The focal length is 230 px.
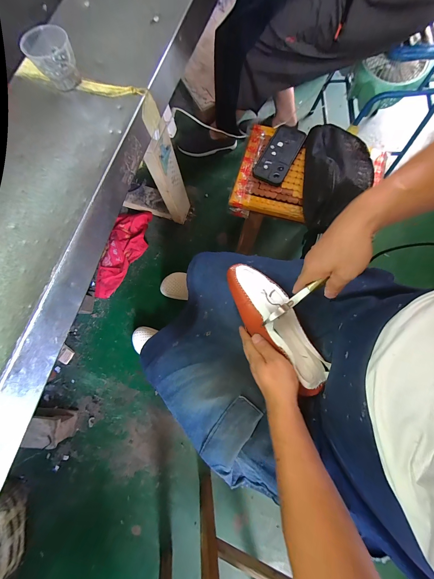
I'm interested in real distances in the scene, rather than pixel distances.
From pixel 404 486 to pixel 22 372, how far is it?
0.436 metres

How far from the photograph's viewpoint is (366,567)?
0.227m

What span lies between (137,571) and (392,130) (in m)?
2.146

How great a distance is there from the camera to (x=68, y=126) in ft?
1.167

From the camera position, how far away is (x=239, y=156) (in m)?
1.164

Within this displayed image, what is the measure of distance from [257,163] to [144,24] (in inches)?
12.78

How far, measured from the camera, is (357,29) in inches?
21.88

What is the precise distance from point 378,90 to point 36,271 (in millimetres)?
1199

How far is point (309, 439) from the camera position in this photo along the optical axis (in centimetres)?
30.8

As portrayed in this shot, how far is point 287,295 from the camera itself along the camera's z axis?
0.429 meters

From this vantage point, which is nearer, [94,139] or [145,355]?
[94,139]

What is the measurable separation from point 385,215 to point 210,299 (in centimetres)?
34.1

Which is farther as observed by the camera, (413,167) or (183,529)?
(183,529)

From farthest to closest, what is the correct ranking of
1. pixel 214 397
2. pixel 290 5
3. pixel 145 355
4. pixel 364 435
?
1. pixel 290 5
2. pixel 145 355
3. pixel 214 397
4. pixel 364 435

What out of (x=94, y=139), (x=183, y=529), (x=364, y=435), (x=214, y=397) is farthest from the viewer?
(x=183, y=529)

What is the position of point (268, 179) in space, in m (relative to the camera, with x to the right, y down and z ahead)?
(0.129, -0.274, 0.583)

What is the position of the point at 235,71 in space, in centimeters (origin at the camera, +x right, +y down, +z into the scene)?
(6.3, -73.9, 79.3)

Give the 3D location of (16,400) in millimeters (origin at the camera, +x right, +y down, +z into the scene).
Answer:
(-254, 141, 303)

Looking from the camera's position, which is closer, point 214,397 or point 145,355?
point 214,397

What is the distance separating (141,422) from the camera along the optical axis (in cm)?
91.7

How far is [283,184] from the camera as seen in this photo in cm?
58.3

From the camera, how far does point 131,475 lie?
871 mm

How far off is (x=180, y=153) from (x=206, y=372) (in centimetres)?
111.3
